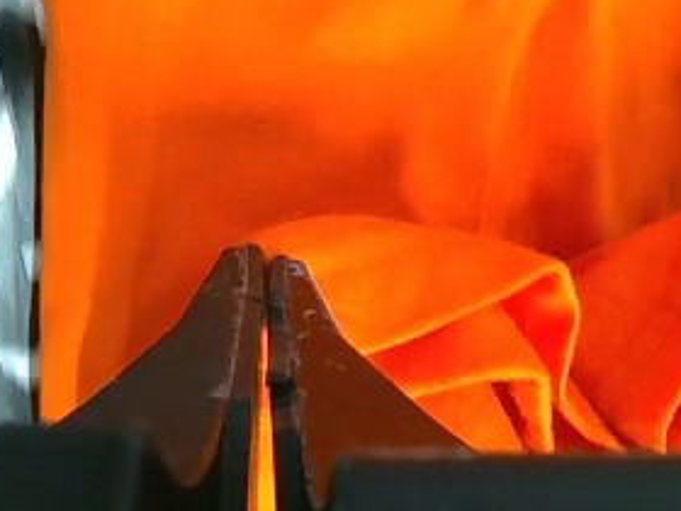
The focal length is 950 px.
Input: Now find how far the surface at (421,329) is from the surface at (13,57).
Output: Roughly 90 millimeters.
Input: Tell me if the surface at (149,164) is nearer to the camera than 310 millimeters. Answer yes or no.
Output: Yes.
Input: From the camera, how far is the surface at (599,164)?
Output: Roughly 239 millimeters.
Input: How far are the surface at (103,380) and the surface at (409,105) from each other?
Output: Roughly 87 millimeters.
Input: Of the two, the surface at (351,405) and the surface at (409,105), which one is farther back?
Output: The surface at (409,105).
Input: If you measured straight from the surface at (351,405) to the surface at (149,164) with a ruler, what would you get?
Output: Roughly 104 millimeters.
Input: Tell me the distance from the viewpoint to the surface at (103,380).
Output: Roughly 196 millimeters.
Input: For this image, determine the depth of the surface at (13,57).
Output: Roughly 166 millimeters.
